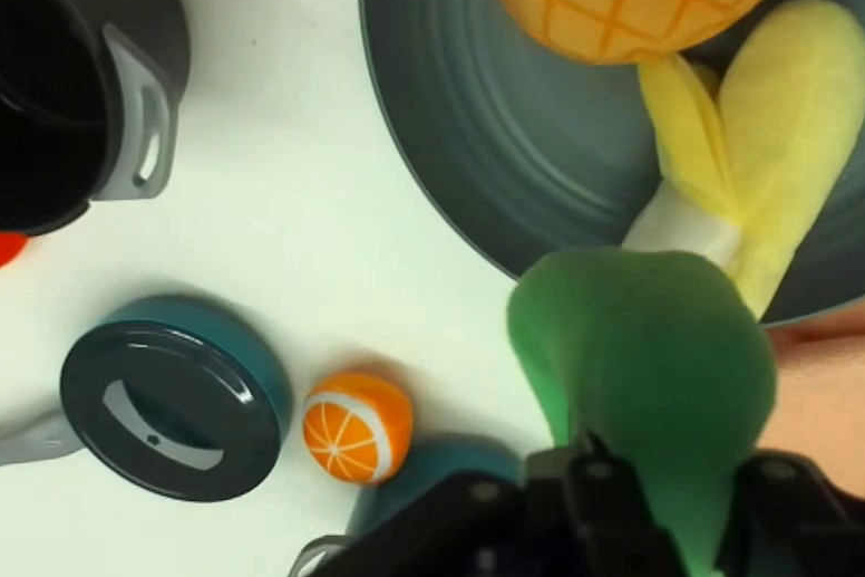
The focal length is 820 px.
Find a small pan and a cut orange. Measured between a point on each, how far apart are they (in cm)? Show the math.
Small pan: pixel (157, 422), depth ≈ 40.4 cm
Cut orange: pixel (356, 424), depth ≈ 38.7 cm
Gap across the image ≈ 10.1 cm
Depth gap = 40.4 - 38.7 = 1.7 cm
Straight-line distance = sqrt(gap across the image^2 + depth gap^2) = sqrt(10.1^2 + 1.7^2) = 10.2 cm
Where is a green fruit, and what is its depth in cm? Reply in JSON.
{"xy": [642, 365], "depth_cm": 15.4}
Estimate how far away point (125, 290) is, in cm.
40.6
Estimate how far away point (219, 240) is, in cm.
38.4
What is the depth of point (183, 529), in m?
0.494
